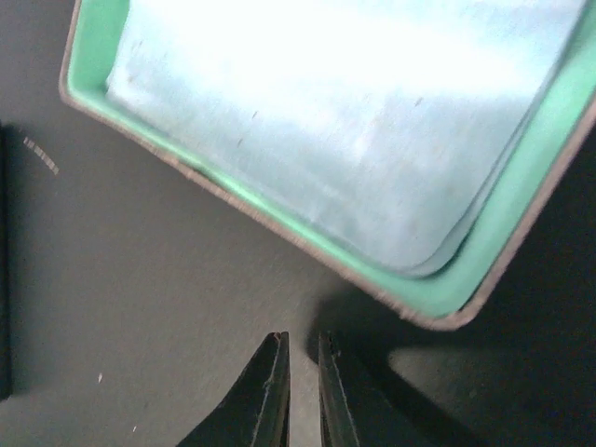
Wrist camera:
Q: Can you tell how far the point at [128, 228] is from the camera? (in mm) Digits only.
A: 146
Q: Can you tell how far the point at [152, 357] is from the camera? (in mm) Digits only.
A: 139
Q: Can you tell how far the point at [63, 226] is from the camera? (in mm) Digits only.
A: 174
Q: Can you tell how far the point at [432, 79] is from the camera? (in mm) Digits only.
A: 81
